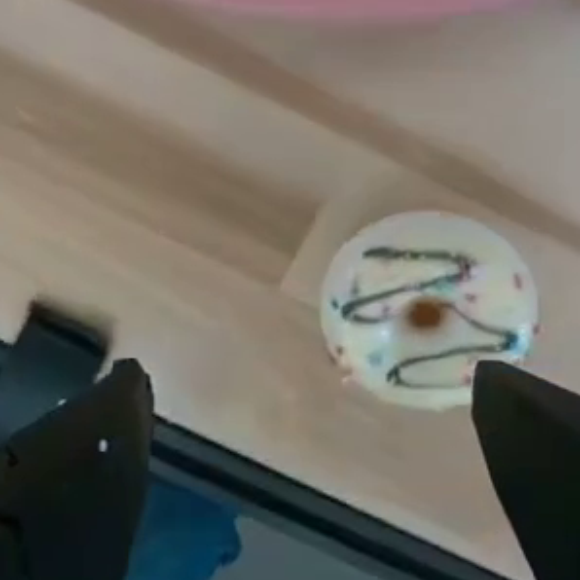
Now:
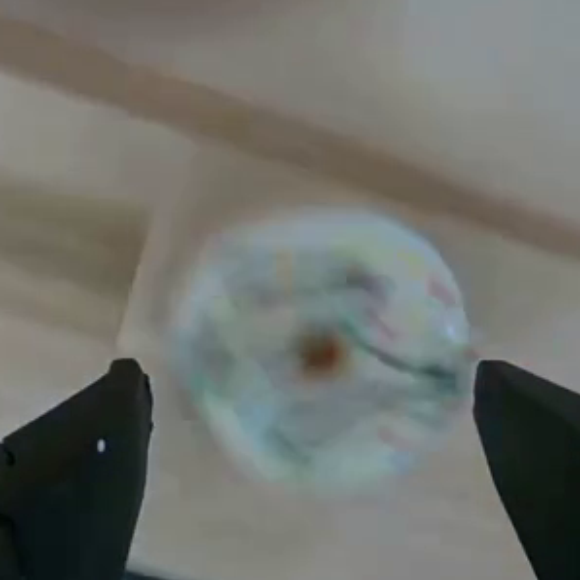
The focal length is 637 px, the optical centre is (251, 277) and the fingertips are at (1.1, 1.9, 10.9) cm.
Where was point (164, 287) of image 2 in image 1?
[323, 253]
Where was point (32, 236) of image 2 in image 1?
[234, 201]
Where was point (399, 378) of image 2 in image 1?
[484, 339]
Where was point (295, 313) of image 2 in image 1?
[414, 284]
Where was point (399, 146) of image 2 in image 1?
[508, 173]
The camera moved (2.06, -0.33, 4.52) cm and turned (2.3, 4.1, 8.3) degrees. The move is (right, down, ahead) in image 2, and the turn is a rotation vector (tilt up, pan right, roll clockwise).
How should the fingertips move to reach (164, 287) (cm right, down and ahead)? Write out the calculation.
Match in image 1: (323, 253)
Lens distortion: small
Without the rotation = (323, 253) rotated by (-2.3, -4.1, -8.3) degrees = (275, 272)
Shift in x = 275 − 164 = 111 px
Pixels from centre = 275 − 251 = 24 px
Depth = (focal length × move right − pixels from centre × move ahead) ÷ shift = (637 × 2.06 − 24 × 4.52) ÷ 111 = (1312.22 − 108.48) ÷ 111 = 1203.74 ÷ 111 = 10.8 cm
Right of the camera = (x − centre x) × depth ÷ focal length = (164 − 251) × 10.8 ÷ 637 = -1.5 cm
Down from the camera = (y − centre y) × depth ÷ focal length = (287 − 277) × 10.8 ÷ 637 = 0.2 cm
From the fingertips = (right, down, depth) − fingertips = (-1.5, 0.2, 10.8) − (1.1, 1.9, 10.9) = (-2.6, -1.7, -0.1) cm
Would closing now pinch that exact spot? maybe
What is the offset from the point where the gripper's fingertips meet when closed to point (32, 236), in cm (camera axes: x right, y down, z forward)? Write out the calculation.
Match in image 1: (234, 201)
Lens distortion: small
Without the rotation = (234, 201) rotated by (-2.3, -4.1, -8.3) degrees = (180, 233)
Shift in x = 180 − 32 = 148 px
Pixels from centre = 180 − 251 = -71 px
Depth = (focal length × move right − pixels from centre × move ahead) ÷ shift = (637 × 2.06 − (-71) × 4.52) ÷ 148 = (1312.22 − (-320.92)) ÷ 148 = 1633.14 ÷ 148 = 11.0 cm
Right of the camera = (x − centre x) × depth ÷ focal length = (32 − 251) × 11.0 ÷ 637 = -3.8 cm
Down from the camera = (y − centre y) × depth ÷ focal length = (236 − 277) × 11.0 ÷ 637 = -0.7 cm
From the fingertips = (right, down, depth) − fingertips = (-3.8, -0.7, 11.0) − (1.1, 1.9, 10.9) = (-4.9, -2.6, 0.1) cm
Would closing now pinch that exact spot? no
